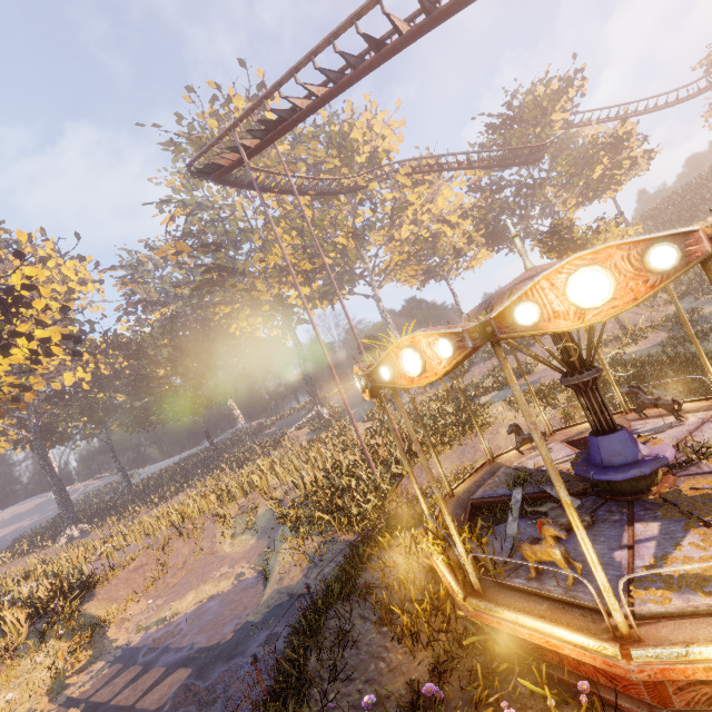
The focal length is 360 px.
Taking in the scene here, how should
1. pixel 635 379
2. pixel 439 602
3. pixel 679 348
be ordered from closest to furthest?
pixel 439 602 < pixel 635 379 < pixel 679 348

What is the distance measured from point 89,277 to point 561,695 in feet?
198

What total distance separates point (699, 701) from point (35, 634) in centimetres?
1869

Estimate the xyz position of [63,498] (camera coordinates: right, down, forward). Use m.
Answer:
(-32.89, 16.10, 40.09)

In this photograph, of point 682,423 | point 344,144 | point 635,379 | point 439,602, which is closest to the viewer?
point 439,602

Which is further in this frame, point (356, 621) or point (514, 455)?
point (514, 455)

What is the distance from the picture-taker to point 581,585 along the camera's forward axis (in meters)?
4.71

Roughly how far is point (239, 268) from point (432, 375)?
120 feet

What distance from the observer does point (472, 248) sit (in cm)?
4456

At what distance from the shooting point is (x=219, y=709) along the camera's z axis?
769 centimetres

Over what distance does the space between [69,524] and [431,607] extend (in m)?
48.8

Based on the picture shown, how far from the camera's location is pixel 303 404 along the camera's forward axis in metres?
58.8

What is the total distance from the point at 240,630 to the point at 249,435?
46.4 metres

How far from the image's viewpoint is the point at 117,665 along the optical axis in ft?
37.2

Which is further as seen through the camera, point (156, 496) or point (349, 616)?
point (156, 496)

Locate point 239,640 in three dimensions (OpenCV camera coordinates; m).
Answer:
(-3.25, 7.94, 9.95)

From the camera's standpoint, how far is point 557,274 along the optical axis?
338cm

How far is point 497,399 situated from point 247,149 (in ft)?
57.3

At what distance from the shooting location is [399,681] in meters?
5.58

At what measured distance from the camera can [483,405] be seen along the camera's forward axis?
698 inches

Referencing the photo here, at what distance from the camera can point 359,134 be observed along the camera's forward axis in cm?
4034

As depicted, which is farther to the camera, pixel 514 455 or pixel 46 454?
pixel 46 454

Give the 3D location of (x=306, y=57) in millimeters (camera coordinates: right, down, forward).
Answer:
(-1633, -9852, 11742)
